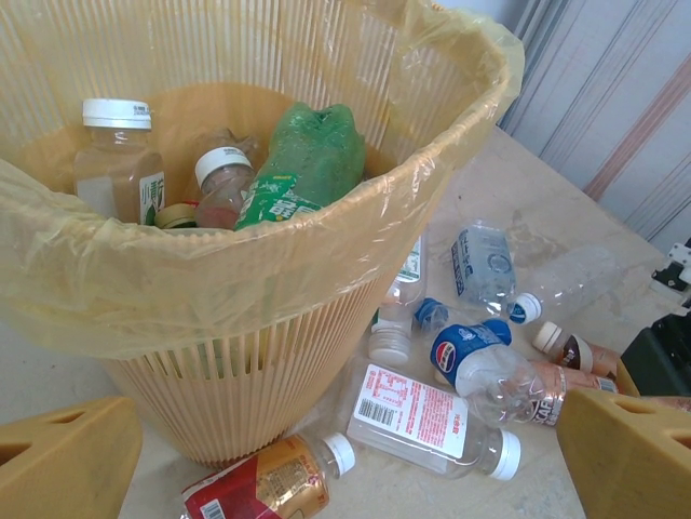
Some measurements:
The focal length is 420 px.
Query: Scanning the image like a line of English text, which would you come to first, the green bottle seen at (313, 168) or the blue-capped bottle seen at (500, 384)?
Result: the green bottle
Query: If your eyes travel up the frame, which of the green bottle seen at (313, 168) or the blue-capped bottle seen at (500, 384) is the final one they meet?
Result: the green bottle
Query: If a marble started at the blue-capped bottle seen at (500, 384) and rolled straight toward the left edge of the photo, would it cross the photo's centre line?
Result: yes
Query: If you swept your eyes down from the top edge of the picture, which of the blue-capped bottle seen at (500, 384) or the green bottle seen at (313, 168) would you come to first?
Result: the green bottle
